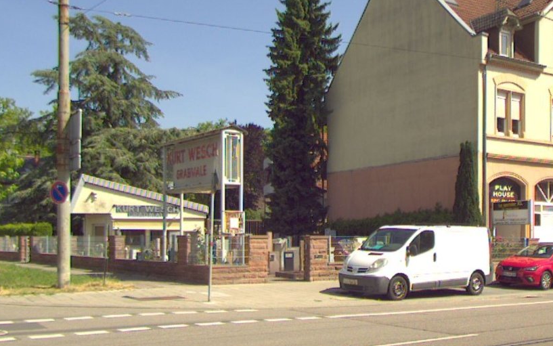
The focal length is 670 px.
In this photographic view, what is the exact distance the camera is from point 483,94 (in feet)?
101

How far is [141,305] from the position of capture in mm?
13792

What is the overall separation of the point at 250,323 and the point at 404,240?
780cm

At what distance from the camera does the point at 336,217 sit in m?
37.6

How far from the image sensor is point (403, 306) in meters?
14.2

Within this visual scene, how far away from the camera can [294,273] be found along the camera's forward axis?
72.3 feet

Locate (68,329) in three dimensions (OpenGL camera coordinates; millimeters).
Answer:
(-3200, -2322, -10328)

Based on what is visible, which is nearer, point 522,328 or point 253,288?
point 522,328

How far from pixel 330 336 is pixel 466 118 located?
2316 cm

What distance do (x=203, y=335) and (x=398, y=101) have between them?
27044 mm

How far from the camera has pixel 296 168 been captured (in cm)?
4073

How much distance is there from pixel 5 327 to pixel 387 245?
9845mm

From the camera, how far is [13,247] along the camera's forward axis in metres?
38.2

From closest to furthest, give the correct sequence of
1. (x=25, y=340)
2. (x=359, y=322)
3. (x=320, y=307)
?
(x=25, y=340) < (x=359, y=322) < (x=320, y=307)

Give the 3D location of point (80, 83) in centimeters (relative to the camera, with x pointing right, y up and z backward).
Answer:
(-2032, 882, -7130)

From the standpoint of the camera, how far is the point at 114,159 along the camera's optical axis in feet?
216

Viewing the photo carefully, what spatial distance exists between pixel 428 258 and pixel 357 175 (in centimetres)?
1983

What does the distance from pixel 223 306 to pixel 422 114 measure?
71.9ft

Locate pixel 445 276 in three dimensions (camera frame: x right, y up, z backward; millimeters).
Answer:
(4760, -2795, -18384)

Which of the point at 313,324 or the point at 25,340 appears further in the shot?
the point at 313,324

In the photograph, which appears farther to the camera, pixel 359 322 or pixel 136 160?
pixel 136 160

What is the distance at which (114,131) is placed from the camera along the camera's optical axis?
232 feet

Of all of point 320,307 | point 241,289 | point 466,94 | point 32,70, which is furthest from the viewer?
point 32,70
